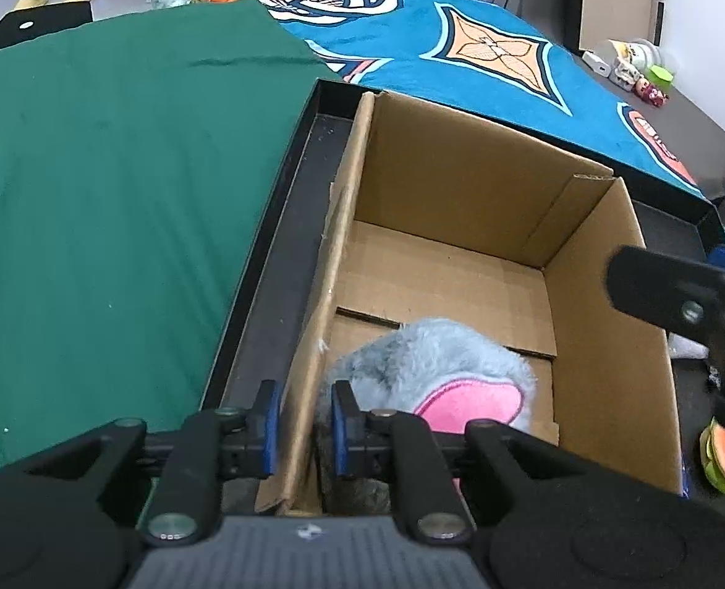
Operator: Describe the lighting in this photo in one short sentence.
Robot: The scene is evenly and brightly lit.
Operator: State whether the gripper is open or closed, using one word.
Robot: Open
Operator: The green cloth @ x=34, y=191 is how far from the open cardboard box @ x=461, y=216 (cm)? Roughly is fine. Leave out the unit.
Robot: 31
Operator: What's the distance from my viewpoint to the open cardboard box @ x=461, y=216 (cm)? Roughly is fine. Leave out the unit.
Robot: 28
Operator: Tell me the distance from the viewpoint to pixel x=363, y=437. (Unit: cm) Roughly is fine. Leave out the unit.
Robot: 10
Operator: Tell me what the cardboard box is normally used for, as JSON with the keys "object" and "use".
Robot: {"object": "cardboard box", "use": "storing or shipping items"}
